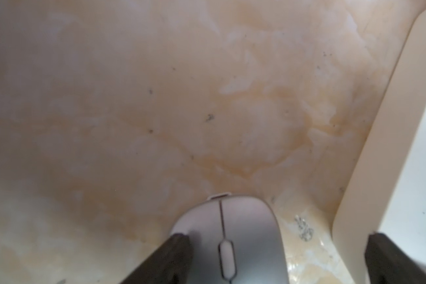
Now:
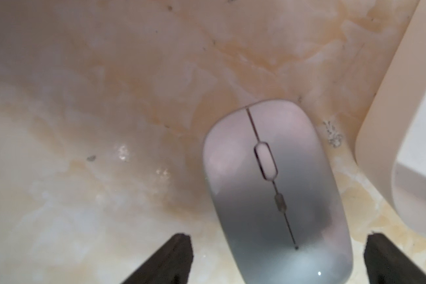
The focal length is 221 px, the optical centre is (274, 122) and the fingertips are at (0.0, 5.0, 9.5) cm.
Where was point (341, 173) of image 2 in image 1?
[313, 264]
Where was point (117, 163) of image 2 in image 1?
out of view
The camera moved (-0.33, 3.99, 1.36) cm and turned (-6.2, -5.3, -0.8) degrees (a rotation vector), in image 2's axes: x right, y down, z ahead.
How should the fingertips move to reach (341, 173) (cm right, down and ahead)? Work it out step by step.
Match in image 1: (313, 264)
Lens distortion: small, but non-square pixels can throw off triangulation
Depth ≈ 12.7 cm
Right of the camera ≈ 3.9 cm
Down from the camera ≈ 2.7 cm
Offset = (right, down, depth) - fingertips = (3.9, 2.7, 12.7) - (0.0, 5.0, 9.5) = (3.9, -2.3, 3.2) cm
Would closing now pinch that exact spot? no
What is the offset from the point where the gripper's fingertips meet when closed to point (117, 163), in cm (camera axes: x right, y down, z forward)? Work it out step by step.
Match in image 1: out of view, so can't triangulate
Depth ≈ 10.4 cm
Right of the camera ≈ -7.5 cm
Down from the camera ≈ 1.8 cm
Offset = (right, down, depth) - fingertips = (-7.5, 1.8, 10.4) - (0.0, 5.0, 9.5) = (-7.5, -3.2, 0.9) cm
Would closing now pinch that exact spot? no
